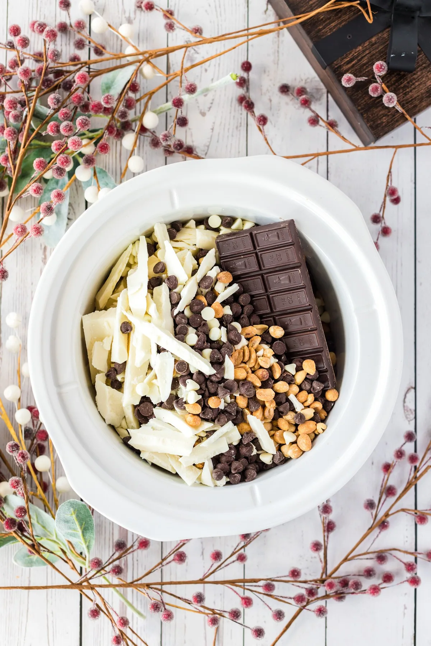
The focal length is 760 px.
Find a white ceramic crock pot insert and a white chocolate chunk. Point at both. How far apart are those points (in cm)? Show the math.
White ceramic crock pot insert: at (349, 313), depth: about 57.0 cm
White chocolate chunk: at (139, 281), depth: about 57.3 cm
Gap in the image plane: about 16.0 cm
Depth gap = 57.3 - 57.0 = 0.3 cm
Total distance = sqrt(gap in the image plane^2 + depth gap^2) = sqrt(16.0^2 + 0.3^2) = 16.0 cm
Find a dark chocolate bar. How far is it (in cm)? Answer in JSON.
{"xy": [279, 288], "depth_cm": 58.4}
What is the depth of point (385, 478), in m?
0.676
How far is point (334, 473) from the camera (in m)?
0.555
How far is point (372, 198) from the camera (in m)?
0.676
